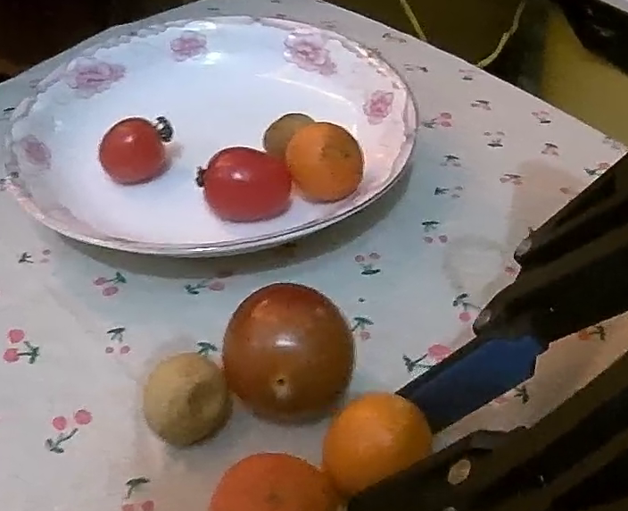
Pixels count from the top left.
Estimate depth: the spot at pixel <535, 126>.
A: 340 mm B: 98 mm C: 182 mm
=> A
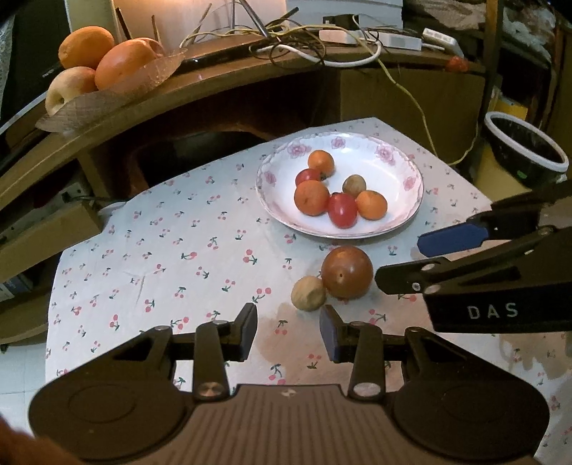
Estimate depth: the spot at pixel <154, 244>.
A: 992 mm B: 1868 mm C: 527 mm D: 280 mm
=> D
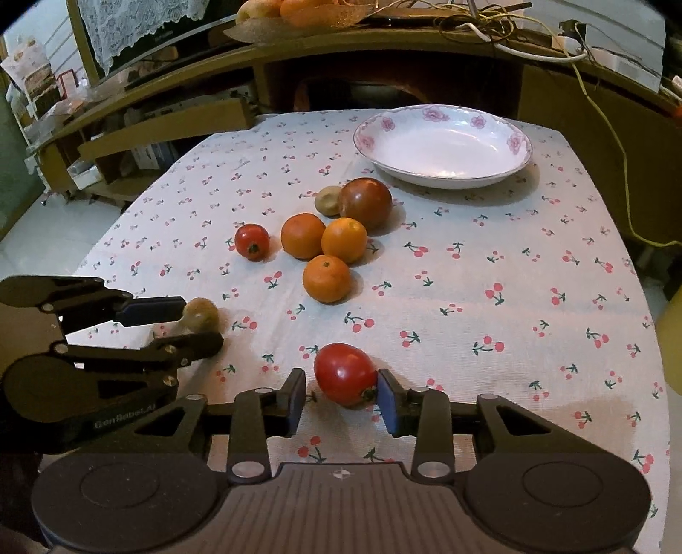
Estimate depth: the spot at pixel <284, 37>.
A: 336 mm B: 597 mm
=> A
